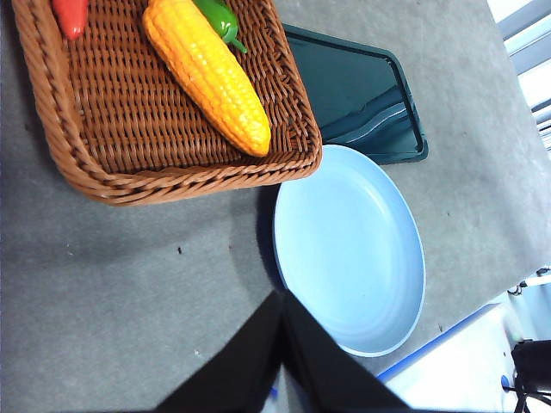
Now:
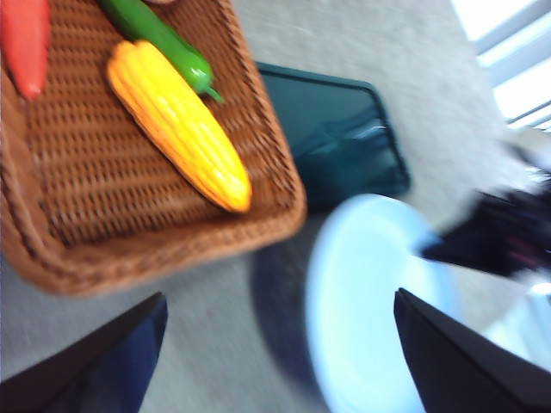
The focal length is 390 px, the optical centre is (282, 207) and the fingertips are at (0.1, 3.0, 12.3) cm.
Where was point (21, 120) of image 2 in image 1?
[65, 58]
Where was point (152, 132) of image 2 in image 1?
[183, 77]
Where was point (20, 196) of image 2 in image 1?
[69, 114]
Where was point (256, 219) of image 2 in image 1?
[277, 162]
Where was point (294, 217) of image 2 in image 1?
[310, 159]
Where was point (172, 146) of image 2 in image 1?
[201, 90]
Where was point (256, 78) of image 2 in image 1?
[279, 30]
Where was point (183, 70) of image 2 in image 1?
[214, 23]
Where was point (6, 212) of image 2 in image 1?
[57, 127]
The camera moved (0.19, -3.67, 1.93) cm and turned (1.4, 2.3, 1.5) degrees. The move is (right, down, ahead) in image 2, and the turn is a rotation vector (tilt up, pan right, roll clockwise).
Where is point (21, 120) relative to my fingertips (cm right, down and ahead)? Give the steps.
In image 1: (65, 58)
Lens distortion: small
Corrected for the turn = (65, 58) rotated by (-1.4, -2.3, -1.5) degrees = (42, 71)
Parallax in y = 71 - 120 = -49 px
Pixels from centre = 71 - 207 = -136 px
Depth = (focal length * move down - pixels from centre * move ahead) / parallax = (390 * (-3.67) - (-136) * 1.93) / (-49) = (-1431.3 - (-262.48)) / (-49) = -1168.82 / (-49) = 23.9 cm
Right of the camera: about -15.8 cm
Down from the camera: about -5.3 cm
From the fingertips = (right, down, depth) - fingertips = (-15.8, -5.3, 23.9) - (0.1, 3.0, 12.3) = (-15.9, -8.3, 11.6) cm
Between the fingers? no
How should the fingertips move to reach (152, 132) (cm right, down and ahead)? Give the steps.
In image 1: (183, 77)
Lens distortion: small
Corrected for the turn = (183, 77) rotated by (-1.4, -2.3, -1.5) degrees = (164, 89)
Parallax in y = 89 - 132 = -43 px
Pixels from centre = 89 - 207 = -118 px
Depth = (focal length * move down - pixels from centre * move ahead) / parallax = (390 * (-3.67) - (-118) * 1.93) / (-43) = (-1431.3 - (-227.74)) / (-43) = -1203.56 / (-43) = 28.0 cm
Right of the camera = (x - centre x) * depth / focal length = (152 - 282) * 28.0 / 390 = -9.3 cm
Down from the camera = (y - centre y) * depth / focal length = (132 - 207) * 28.0 / 390 = -5.4 cm
From the fingertips = (right, down, depth) - fingertips = (-9.3, -5.4, 28.0) - (0.1, 3.0, 12.3) = (-9.4, -8.4, 15.7) cm
Between the fingers? no
